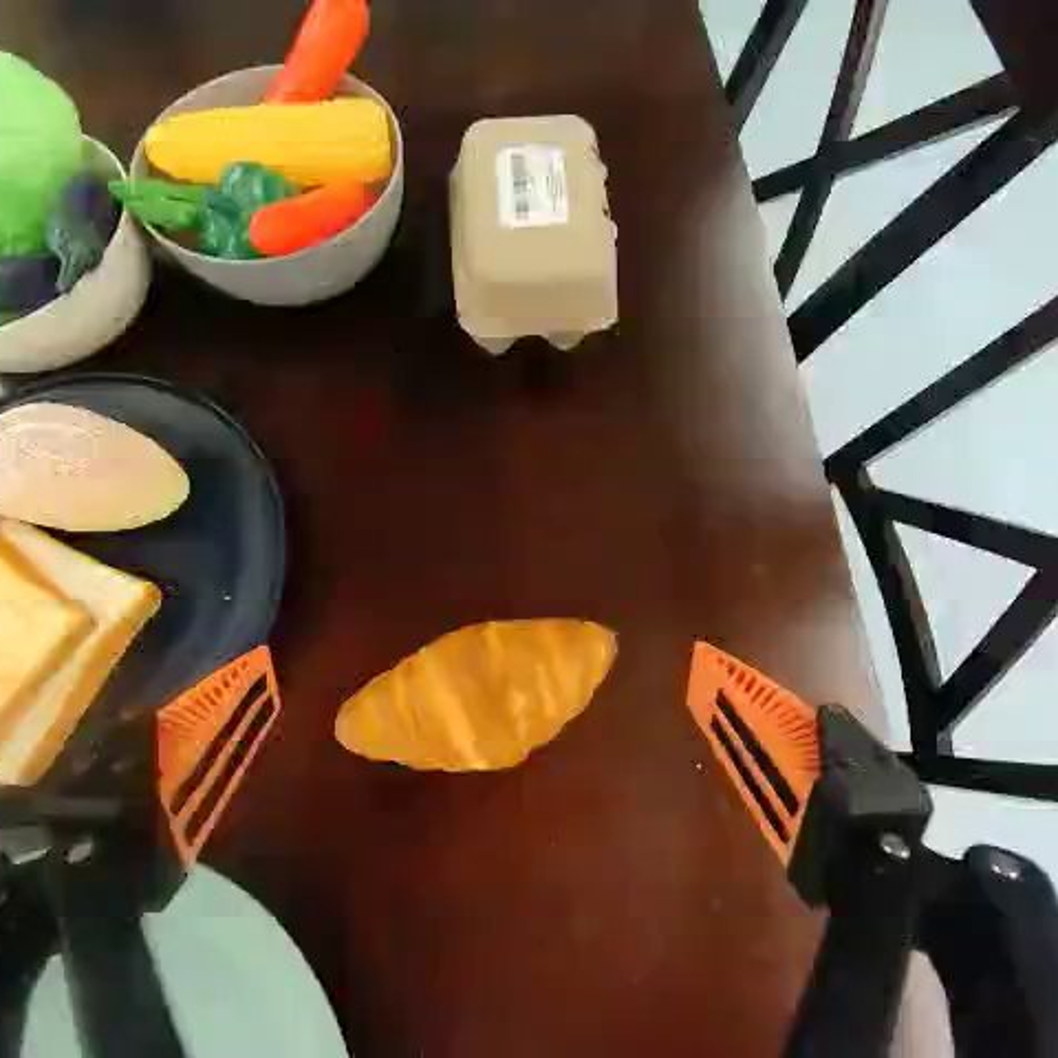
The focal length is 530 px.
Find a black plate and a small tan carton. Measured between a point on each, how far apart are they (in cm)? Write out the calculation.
Black plate: at (243, 519), depth: about 29.6 cm
Small tan carton: at (536, 232), depth: about 28.3 cm
Gap in the image plane: about 22.4 cm
Depth gap = 29.6 - 28.3 = 1.3 cm
Distance = sqrt(gap in the image plane^2 + depth gap^2) = sqrt(22.4^2 + 1.3^2) = 22.4 cm
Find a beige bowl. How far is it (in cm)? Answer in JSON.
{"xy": [331, 267], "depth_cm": 30.4}
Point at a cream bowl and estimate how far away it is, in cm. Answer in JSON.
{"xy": [89, 320], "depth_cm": 29.9}
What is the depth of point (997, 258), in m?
1.228
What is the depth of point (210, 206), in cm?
28.6
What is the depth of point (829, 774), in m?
0.112
